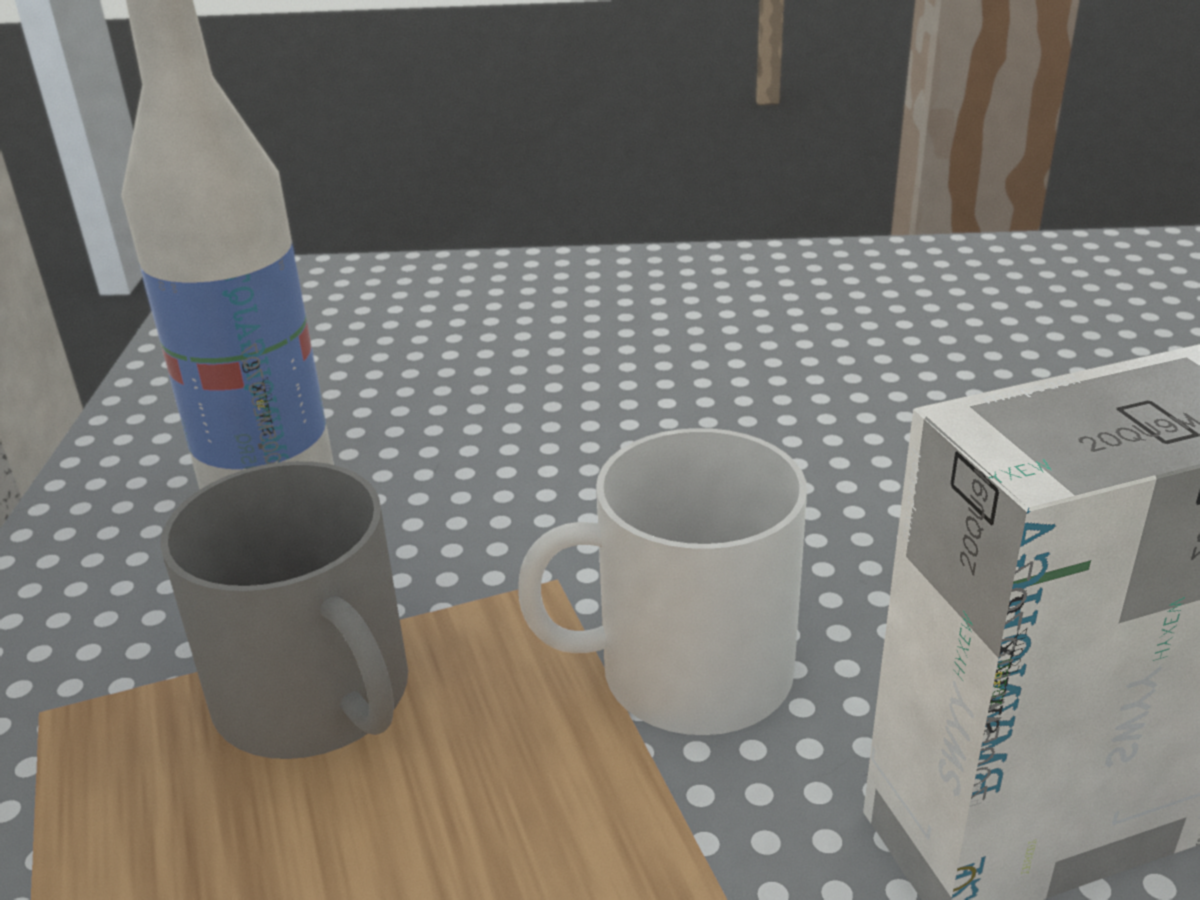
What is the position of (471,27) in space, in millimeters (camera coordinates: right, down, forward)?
(-462, -1520, 4330)

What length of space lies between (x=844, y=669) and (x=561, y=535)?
155mm

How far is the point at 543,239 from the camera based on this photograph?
2709mm

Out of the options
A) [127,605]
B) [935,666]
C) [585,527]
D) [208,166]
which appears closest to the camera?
[935,666]

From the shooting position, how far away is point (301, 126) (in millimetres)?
3451

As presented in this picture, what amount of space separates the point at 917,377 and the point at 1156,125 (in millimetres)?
2848

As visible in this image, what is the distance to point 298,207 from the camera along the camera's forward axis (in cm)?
292.6

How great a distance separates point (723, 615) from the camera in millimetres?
490

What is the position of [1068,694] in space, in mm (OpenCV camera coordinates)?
(151, 79, 389)

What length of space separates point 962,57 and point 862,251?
101.9 centimetres

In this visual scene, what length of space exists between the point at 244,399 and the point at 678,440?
0.235 m

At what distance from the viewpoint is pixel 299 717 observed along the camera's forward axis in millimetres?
512

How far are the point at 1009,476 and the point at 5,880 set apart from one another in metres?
0.411

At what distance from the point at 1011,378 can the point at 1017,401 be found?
414mm

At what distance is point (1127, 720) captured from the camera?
0.408m

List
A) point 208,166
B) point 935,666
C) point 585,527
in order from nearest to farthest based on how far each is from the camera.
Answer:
point 935,666 → point 585,527 → point 208,166

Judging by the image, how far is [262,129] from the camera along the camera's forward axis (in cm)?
344.1

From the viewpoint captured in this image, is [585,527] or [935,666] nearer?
[935,666]

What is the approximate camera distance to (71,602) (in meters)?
0.620

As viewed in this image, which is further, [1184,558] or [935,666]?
[935,666]

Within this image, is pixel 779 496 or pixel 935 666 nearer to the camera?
pixel 935 666

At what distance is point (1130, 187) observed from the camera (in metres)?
2.841

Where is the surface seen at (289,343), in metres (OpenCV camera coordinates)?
(-0.162, -0.055, 0.627)
